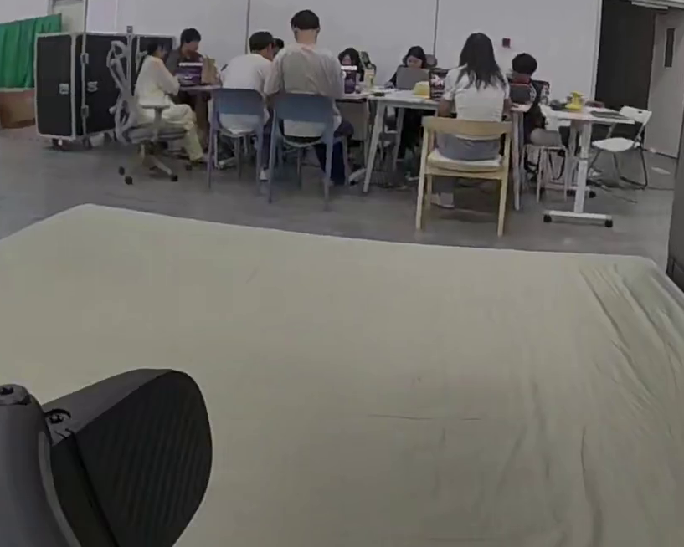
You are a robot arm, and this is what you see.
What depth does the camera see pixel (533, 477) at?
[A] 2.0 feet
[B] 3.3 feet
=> [A]
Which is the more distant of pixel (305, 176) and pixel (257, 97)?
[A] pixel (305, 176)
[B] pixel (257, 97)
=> [A]
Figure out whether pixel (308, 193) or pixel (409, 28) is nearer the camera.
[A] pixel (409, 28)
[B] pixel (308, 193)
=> [B]
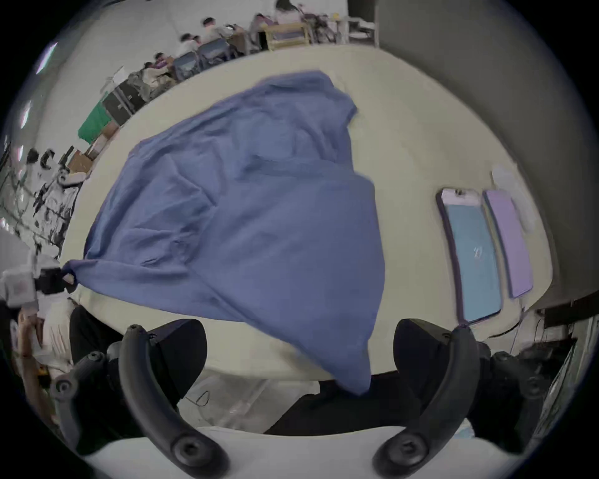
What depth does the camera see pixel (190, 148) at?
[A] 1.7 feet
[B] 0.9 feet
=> [B]
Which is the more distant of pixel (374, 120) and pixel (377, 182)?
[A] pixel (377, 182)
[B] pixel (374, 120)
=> [B]
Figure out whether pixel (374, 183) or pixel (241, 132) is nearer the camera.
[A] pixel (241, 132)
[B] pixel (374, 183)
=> [B]
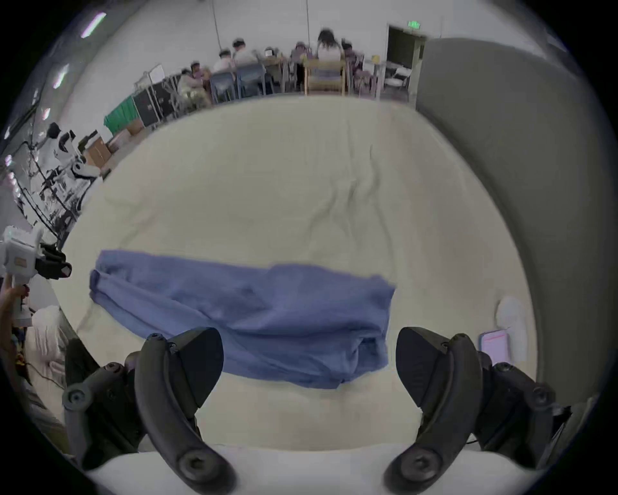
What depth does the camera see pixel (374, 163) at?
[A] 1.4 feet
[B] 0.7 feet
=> [A]
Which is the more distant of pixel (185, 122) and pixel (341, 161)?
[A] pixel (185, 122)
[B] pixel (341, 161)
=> [A]
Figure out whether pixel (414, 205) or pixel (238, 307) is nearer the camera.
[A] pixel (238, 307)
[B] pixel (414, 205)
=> [A]
